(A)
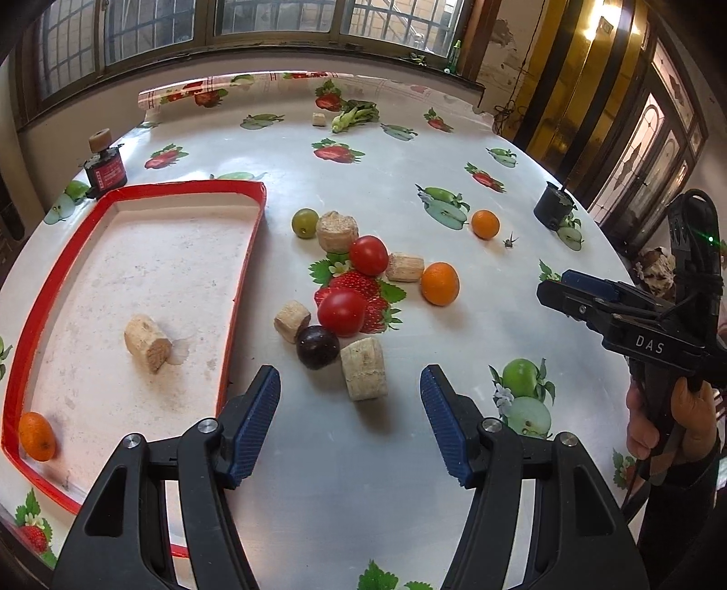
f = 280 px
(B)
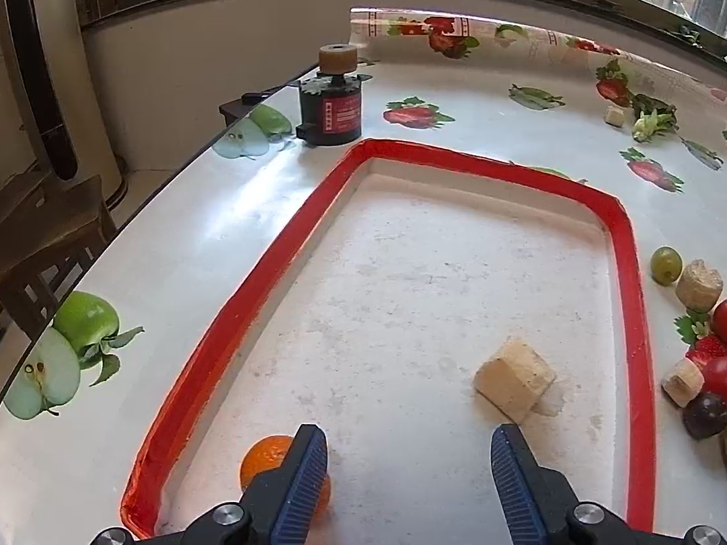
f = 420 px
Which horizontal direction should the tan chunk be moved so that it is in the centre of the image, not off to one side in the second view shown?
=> left
